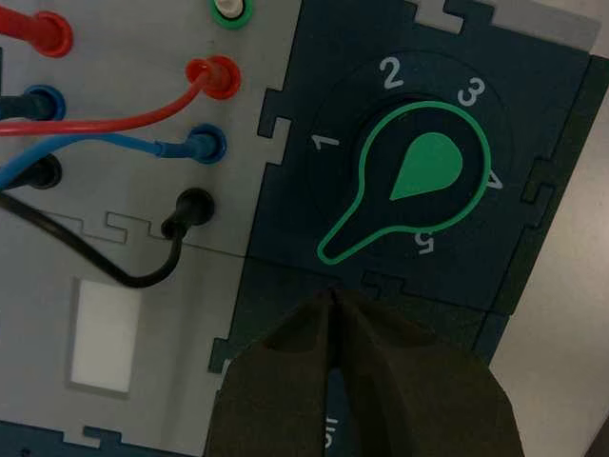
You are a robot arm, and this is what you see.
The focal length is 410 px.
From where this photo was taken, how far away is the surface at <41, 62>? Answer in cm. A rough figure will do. 14 cm
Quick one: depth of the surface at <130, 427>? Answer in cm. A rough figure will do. 18 cm
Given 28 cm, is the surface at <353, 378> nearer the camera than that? yep
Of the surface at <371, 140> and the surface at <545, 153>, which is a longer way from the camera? the surface at <545, 153>
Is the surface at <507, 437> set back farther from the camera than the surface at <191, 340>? nope
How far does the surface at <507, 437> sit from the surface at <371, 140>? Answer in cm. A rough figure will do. 9 cm
